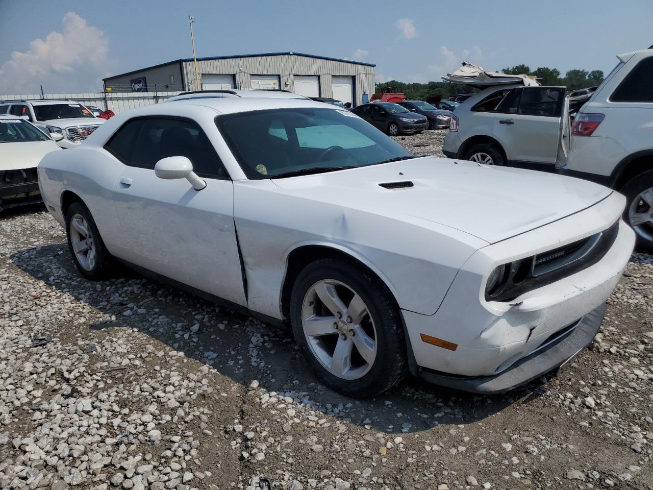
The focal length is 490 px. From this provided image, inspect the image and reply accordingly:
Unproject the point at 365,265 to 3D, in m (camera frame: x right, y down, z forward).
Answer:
(0.19, 0.10, 2.37)

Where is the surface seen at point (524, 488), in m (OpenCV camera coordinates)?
(0.83, 1.01, 2.04)

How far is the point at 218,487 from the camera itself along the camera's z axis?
2.16 metres

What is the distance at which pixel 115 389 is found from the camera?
2910mm

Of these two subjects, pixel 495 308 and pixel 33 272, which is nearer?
pixel 495 308

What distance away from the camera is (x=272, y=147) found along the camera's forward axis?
324 cm

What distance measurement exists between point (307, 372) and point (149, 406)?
0.92m

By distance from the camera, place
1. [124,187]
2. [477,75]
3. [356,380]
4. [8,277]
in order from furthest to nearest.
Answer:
[477,75], [8,277], [124,187], [356,380]

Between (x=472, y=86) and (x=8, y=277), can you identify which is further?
(x=472, y=86)

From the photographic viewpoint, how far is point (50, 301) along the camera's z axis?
429 centimetres

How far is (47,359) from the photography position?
3285mm

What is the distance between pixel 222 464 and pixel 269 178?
1.59 meters

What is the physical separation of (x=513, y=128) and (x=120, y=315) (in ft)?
20.3

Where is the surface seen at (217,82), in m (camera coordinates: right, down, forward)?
(-9.06, -13.51, 40.69)

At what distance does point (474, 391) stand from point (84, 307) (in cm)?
330

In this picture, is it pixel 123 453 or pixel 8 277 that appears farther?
pixel 8 277

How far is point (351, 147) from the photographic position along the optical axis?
352 cm

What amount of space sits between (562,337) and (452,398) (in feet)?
2.17

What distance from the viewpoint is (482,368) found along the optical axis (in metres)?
2.20

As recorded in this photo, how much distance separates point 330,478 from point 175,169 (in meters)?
1.88

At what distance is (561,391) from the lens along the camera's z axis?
8.71ft

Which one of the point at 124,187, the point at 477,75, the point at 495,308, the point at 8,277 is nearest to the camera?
the point at 495,308

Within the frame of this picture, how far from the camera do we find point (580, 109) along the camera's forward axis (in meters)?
4.88
